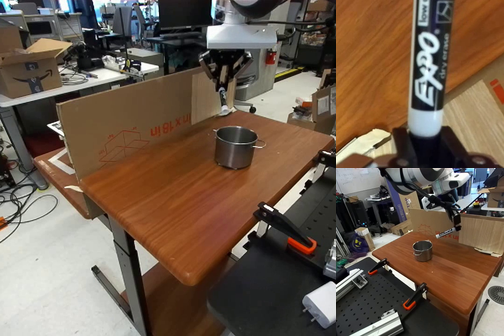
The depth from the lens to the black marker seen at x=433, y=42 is 13.9 centimeters.
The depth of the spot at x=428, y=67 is 14.3 centimeters.
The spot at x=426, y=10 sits 13.6 centimeters from the camera.
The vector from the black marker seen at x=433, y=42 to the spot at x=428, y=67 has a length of 1.1 centimeters.
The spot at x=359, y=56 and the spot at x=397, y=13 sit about 4.9 centimeters from each other.
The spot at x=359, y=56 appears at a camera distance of 27.1 centimeters.
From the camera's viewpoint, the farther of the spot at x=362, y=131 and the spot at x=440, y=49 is the spot at x=362, y=131.
